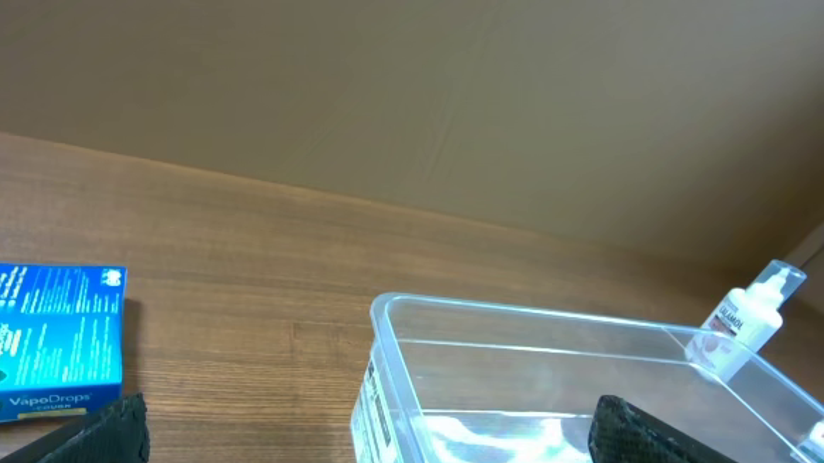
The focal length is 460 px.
Q1. Suppose a sheet of paper hides the photo's right half. Would most of the blue box at (36, 361) be hidden?
A1. No.

Q2. In an upside-down mirrored copy of this picture, flipped only top to bottom, which half holds the blue box at (36, 361): right or left?
A2. Left.

